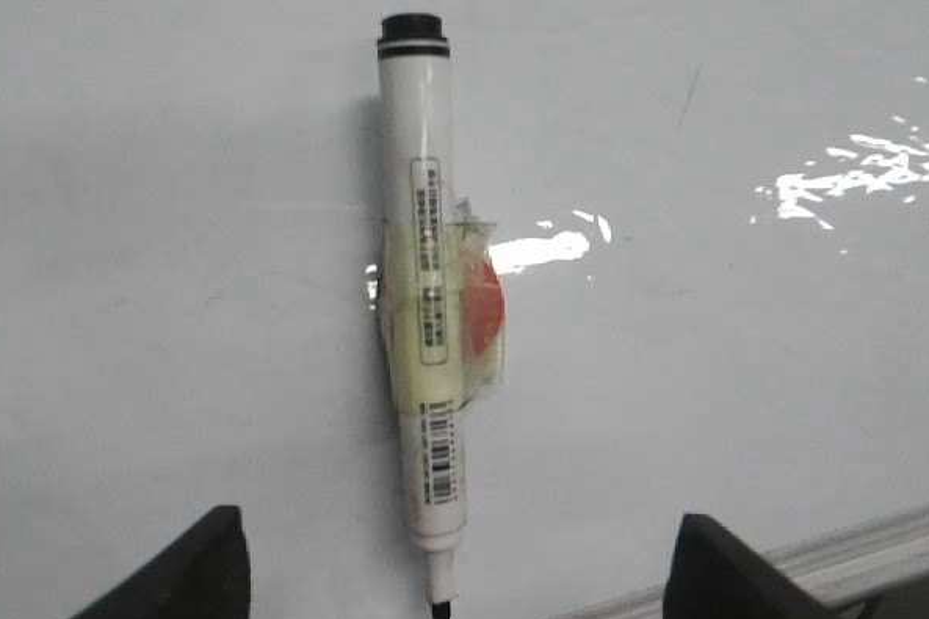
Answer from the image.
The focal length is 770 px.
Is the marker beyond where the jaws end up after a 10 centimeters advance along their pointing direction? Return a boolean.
false
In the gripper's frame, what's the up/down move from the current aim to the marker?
up 2.9 centimeters
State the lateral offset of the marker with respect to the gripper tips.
left 0.7 centimeters
